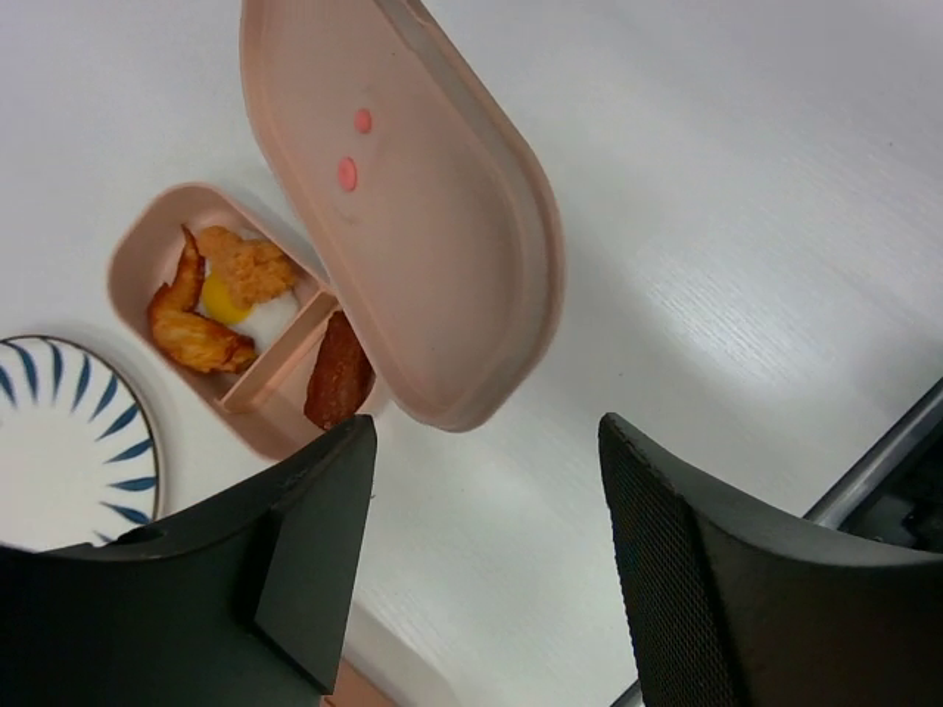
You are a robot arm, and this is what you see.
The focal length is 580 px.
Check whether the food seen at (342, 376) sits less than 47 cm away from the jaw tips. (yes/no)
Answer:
yes
